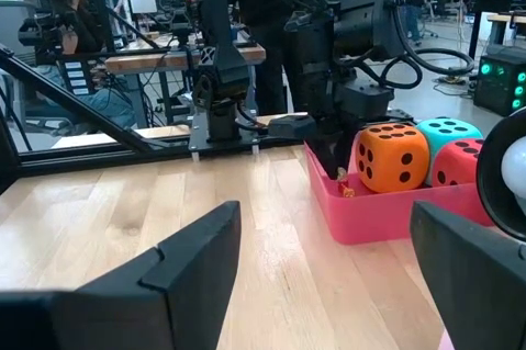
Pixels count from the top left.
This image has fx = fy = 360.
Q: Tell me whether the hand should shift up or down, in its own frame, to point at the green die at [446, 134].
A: down
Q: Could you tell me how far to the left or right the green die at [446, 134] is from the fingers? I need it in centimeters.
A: 19 to the right
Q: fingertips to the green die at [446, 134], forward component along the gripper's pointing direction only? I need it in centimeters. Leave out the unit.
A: 36
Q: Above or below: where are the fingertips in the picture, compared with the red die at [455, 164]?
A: below
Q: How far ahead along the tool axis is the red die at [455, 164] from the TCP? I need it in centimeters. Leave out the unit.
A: 30
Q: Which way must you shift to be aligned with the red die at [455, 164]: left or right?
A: right
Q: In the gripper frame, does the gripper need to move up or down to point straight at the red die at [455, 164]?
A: down
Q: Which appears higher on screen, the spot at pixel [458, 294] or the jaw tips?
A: the jaw tips
